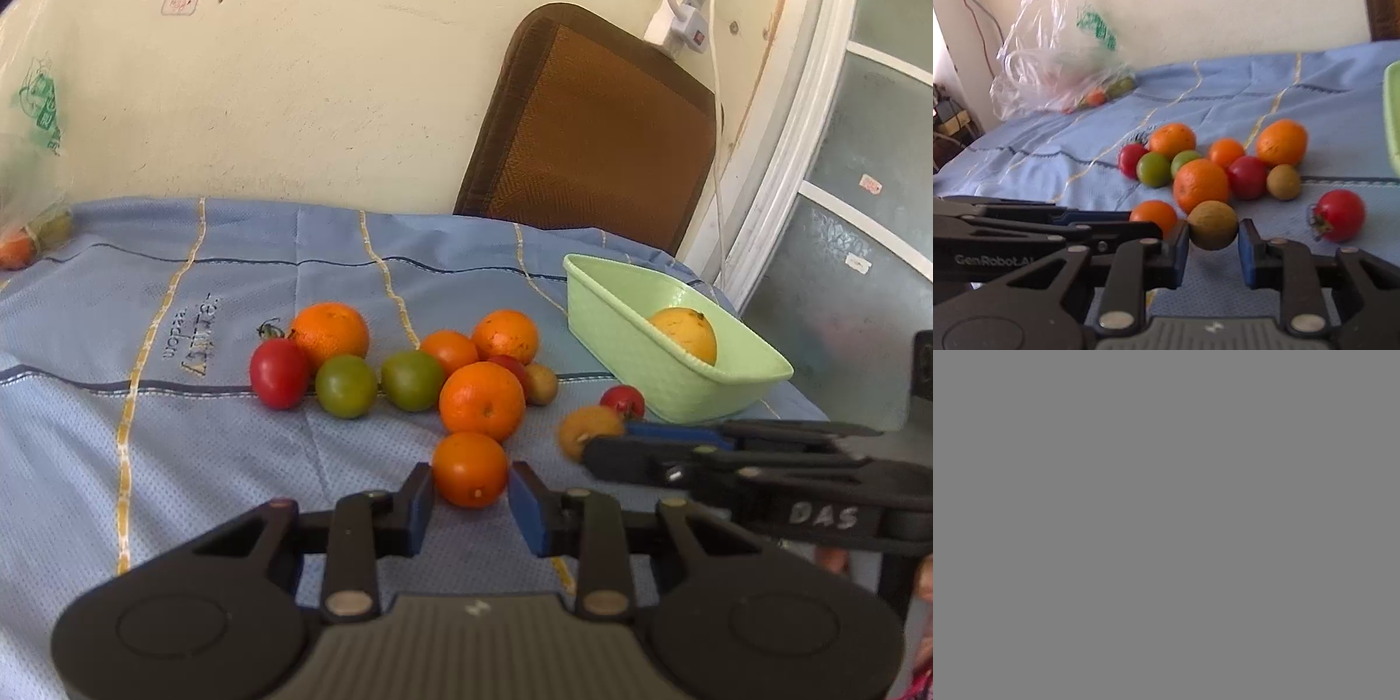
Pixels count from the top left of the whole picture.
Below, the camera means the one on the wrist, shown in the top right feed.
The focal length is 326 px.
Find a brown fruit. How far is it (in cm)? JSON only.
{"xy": [1213, 225], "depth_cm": 13.7}
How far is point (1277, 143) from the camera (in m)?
0.214
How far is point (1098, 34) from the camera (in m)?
0.528
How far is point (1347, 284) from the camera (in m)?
0.073
